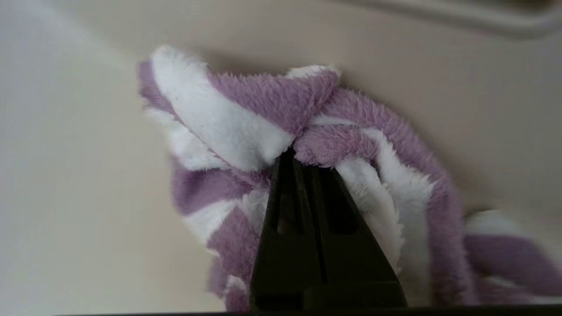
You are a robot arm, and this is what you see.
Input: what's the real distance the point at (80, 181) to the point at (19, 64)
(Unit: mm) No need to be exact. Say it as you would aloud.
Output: Ninety-one millimetres
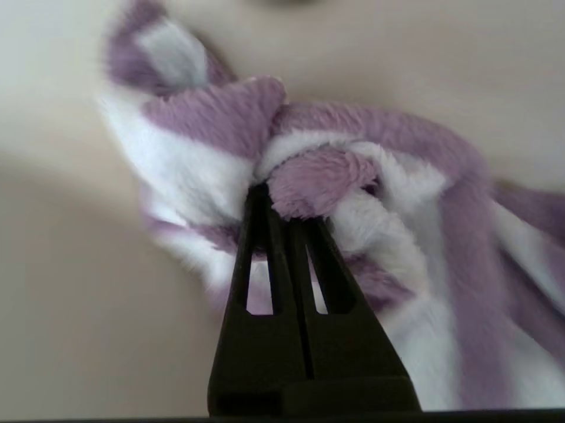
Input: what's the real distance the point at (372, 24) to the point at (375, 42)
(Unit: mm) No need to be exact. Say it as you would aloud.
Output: Nine millimetres
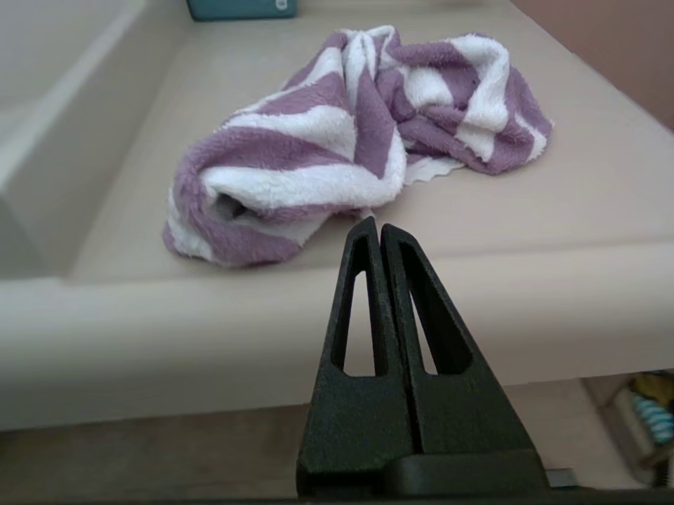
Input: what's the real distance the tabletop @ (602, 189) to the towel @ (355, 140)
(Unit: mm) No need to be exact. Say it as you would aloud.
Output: One hundred fifty millimetres
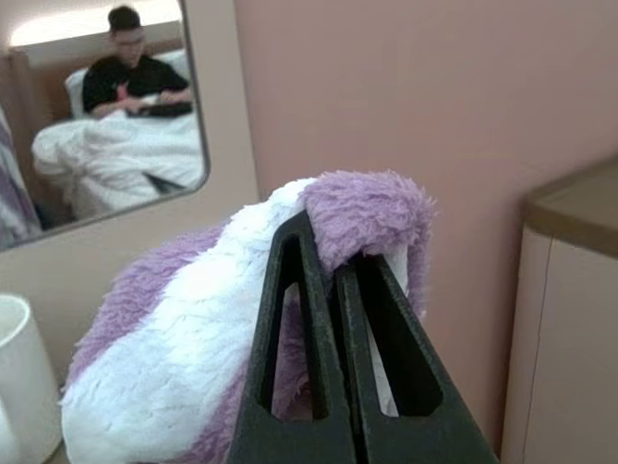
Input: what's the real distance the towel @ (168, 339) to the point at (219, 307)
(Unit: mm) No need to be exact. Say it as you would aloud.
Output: Thirteen millimetres
